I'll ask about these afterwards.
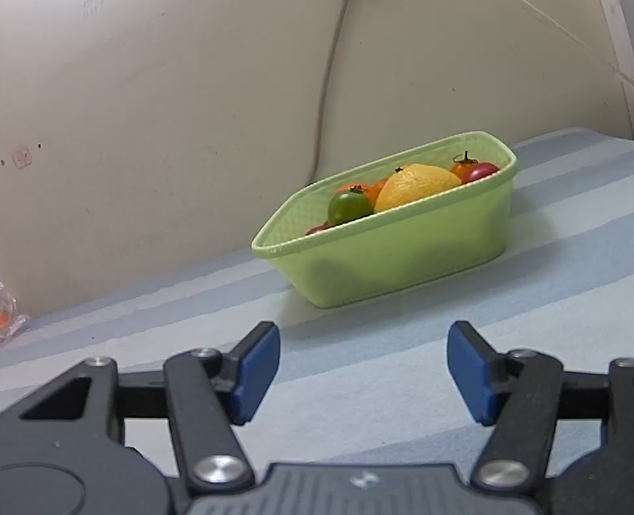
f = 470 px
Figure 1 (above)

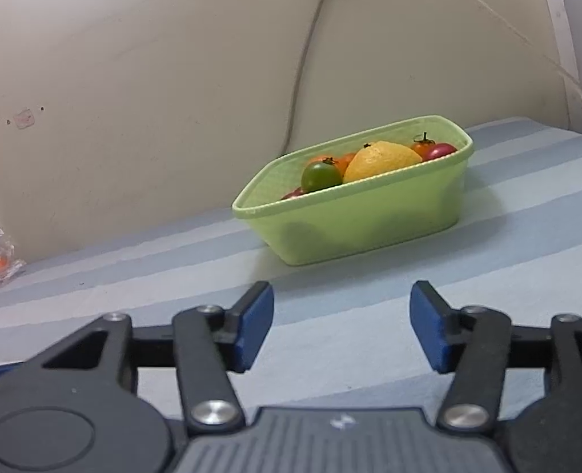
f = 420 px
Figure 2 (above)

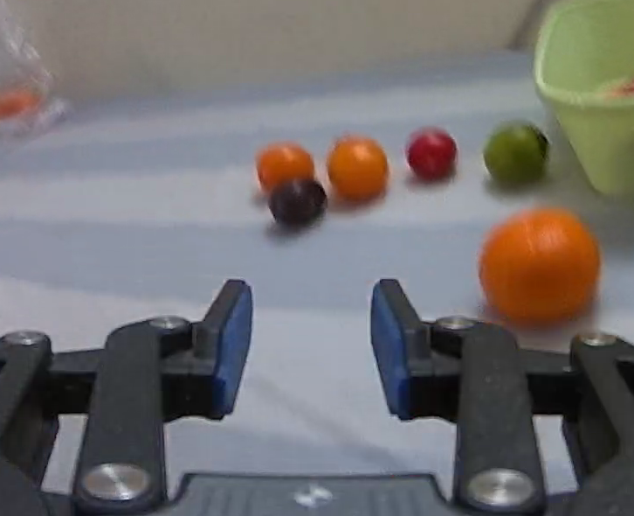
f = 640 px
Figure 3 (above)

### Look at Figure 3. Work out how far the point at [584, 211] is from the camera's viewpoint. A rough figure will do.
27 centimeters

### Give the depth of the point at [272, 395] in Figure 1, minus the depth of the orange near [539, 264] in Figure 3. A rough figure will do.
4 centimeters

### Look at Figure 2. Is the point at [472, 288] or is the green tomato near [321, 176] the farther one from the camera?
the green tomato near [321, 176]

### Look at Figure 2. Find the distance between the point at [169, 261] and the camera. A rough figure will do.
42 centimeters

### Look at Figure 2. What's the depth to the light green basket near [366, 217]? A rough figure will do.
28 centimeters

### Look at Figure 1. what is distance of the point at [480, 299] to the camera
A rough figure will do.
25 centimeters

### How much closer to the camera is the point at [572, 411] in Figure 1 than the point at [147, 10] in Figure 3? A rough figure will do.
49 centimeters

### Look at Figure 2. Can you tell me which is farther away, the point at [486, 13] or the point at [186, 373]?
the point at [486, 13]

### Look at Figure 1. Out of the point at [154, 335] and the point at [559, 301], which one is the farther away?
the point at [154, 335]

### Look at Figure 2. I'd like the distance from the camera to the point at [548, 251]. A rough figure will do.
21 centimeters

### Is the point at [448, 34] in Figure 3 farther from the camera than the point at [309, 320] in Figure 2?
yes

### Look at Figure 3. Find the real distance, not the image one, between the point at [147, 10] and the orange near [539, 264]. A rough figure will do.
49 centimeters

